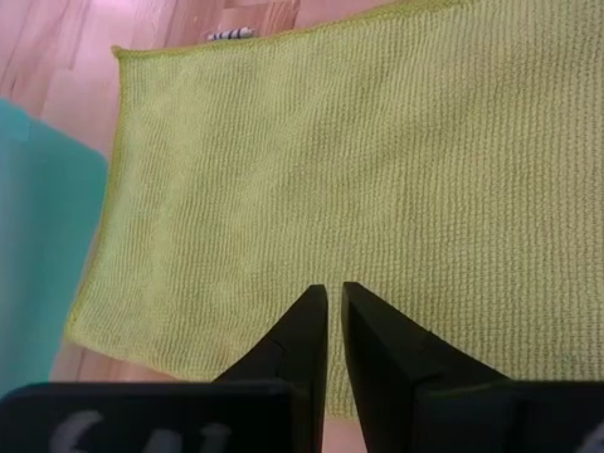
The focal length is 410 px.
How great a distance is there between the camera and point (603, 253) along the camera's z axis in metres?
0.110

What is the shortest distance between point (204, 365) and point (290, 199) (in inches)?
2.93

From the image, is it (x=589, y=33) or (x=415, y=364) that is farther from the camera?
(x=589, y=33)

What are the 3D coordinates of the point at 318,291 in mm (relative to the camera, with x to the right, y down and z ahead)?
(4, 16, 100)

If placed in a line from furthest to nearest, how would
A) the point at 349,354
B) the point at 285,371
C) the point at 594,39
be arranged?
1. the point at 594,39
2. the point at 349,354
3. the point at 285,371

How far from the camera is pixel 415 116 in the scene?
140 mm

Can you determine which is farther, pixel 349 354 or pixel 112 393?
pixel 349 354

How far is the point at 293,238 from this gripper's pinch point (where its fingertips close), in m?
0.048

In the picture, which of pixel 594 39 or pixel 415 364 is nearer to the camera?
pixel 415 364

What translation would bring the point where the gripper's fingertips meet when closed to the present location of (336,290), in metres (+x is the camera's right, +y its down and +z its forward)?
(0.004, 0.002, 0.032)

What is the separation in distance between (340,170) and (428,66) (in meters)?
0.046

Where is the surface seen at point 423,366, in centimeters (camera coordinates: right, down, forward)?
(1.8, 2.1, 6.2)

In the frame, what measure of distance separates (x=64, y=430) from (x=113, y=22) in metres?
0.258

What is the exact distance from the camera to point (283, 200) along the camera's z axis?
6.26 inches

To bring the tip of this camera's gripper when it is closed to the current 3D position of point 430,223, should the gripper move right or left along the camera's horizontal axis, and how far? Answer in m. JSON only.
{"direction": "right", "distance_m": 0.033}

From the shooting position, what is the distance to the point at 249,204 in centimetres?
16.6

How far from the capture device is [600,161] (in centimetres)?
11.4

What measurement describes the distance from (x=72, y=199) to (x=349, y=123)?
0.138 m

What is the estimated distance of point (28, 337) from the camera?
19.7 centimetres

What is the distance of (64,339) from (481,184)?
20.6 cm

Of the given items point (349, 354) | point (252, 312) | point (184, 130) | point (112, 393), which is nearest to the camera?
point (112, 393)

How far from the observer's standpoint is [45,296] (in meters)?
0.198

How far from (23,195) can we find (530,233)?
7.68 inches

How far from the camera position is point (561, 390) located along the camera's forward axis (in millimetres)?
35

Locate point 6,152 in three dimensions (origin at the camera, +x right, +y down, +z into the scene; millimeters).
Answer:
(-121, -30, 163)

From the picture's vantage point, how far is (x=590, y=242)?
112 mm

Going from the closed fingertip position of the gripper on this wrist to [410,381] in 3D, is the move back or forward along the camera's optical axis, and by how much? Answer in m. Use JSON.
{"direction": "back", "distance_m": 0.051}
